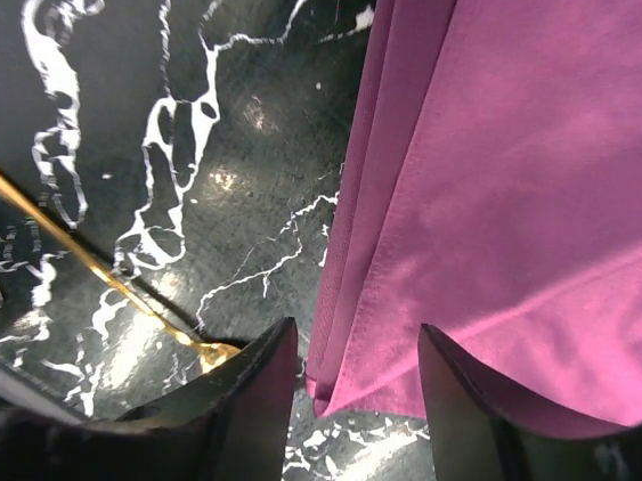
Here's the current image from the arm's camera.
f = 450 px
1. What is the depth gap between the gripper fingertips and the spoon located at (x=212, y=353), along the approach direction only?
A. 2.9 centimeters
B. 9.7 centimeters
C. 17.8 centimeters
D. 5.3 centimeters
A
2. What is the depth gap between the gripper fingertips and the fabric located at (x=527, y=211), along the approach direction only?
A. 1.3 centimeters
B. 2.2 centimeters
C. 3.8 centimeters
C
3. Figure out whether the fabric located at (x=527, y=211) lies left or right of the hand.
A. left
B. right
B
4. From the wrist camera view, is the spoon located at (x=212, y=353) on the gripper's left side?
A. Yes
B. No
A
